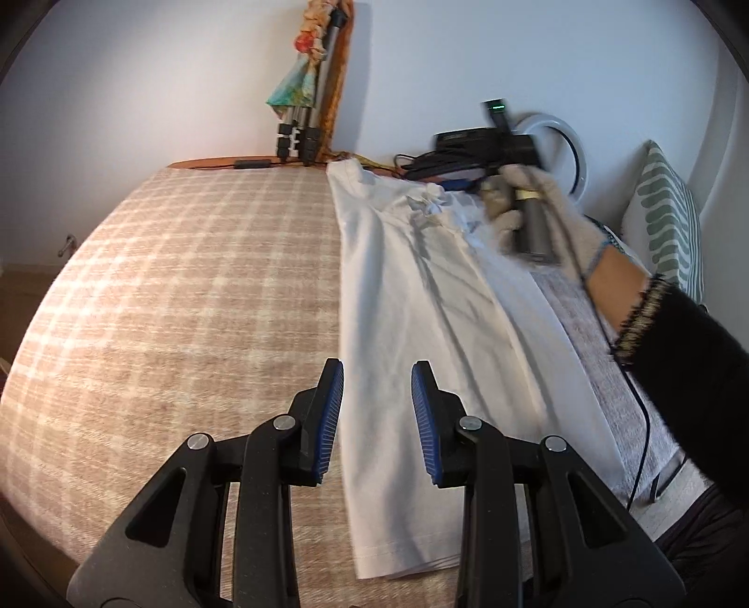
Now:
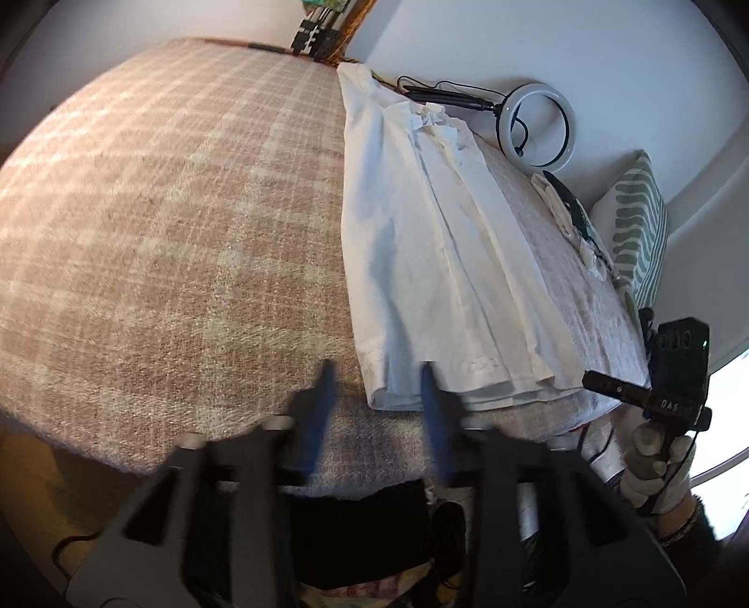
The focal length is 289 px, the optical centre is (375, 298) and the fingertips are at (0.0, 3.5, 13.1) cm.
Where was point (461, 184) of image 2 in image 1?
[477, 282]
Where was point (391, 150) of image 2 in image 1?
[392, 272]
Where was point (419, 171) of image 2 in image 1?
[426, 292]
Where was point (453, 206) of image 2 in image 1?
[470, 320]
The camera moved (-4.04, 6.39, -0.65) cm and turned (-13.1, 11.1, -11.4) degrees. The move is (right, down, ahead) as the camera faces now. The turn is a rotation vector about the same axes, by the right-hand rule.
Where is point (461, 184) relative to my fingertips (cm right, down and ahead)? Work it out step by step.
In image 1: (477, 282)
Lens distortion: too large to triangulate
Depth by eye: about 31.3 cm
Right of the camera: about 10.3 cm
Down from the camera: about -13.6 cm
From the fingertips = (right, down, depth) - fingertips = (10.3, -13.6, 31.3) - (0.0, 3.5, 13.1) = (10.3, -17.1, 18.2) cm
Between the fingers? no
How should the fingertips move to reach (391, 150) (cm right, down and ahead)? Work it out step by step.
In image 1: (392, 272)
Lens distortion: too large to triangulate
Depth by eye: about 26.6 cm
Right of the camera: about 1.6 cm
Down from the camera: about -15.0 cm
From the fingertips = (right, down, depth) - fingertips = (1.6, -15.0, 26.6) - (0.0, 3.5, 13.1) = (1.6, -18.5, 13.5) cm
Between the fingers? no
